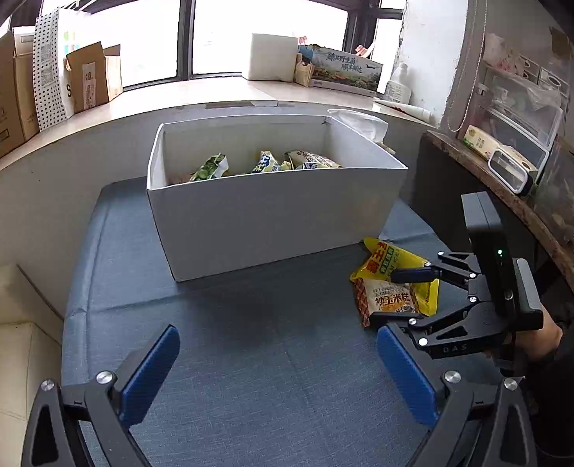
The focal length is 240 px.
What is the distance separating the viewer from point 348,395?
0.581 ft

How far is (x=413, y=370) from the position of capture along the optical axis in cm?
7.0

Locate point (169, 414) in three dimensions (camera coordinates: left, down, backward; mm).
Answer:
(99, 150, -142)

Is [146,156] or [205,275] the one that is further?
[146,156]

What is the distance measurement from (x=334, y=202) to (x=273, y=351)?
0.164 meters

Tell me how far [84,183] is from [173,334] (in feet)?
1.542

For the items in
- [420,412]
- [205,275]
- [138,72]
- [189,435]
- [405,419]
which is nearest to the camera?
[420,412]

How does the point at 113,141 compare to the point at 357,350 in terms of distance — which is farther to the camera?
the point at 113,141

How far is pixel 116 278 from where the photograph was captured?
0.233 meters

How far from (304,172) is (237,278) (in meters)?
0.136

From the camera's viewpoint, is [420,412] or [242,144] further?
[242,144]

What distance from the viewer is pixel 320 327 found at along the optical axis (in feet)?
0.752

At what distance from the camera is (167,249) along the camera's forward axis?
0.690 ft

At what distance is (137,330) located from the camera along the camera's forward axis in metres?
0.193

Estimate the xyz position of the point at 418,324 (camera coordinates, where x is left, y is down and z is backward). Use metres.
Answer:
(-0.115, 0.076, -0.174)

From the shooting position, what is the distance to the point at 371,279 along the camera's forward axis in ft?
0.849

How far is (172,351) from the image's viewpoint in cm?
9.1

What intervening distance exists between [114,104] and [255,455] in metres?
0.742

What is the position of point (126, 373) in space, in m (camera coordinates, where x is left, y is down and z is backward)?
(0.057, 0.048, -0.060)

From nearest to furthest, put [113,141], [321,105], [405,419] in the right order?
[405,419] → [113,141] → [321,105]

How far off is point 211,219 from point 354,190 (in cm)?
15.2

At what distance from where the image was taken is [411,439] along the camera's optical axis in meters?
0.140

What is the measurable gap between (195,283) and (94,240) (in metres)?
0.190
